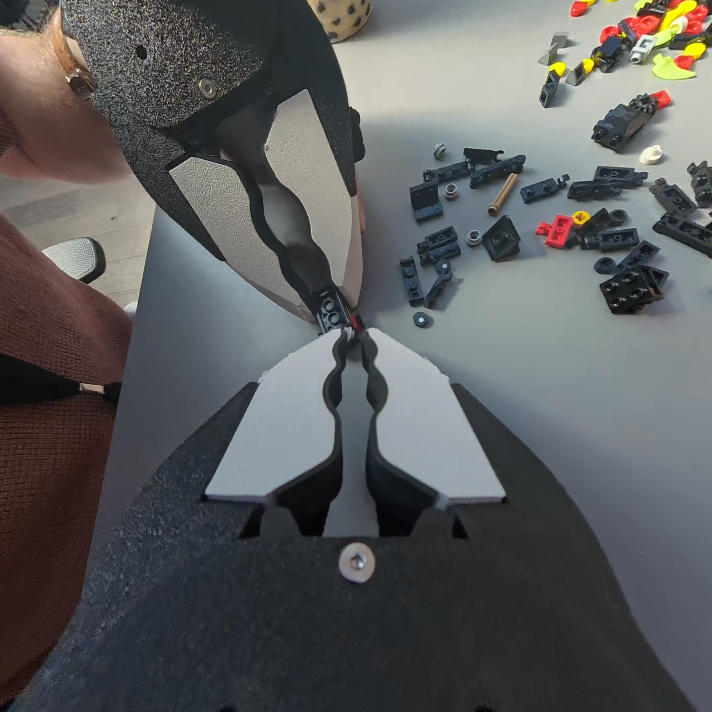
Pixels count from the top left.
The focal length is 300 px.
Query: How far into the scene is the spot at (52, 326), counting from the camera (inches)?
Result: 8.6 in
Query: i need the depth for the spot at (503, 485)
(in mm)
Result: 66 mm
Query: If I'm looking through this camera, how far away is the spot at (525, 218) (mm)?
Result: 162 mm
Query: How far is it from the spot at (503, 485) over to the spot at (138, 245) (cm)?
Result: 164.9 cm
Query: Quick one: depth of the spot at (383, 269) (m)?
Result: 0.175 m
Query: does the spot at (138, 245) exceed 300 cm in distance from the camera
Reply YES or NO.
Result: NO
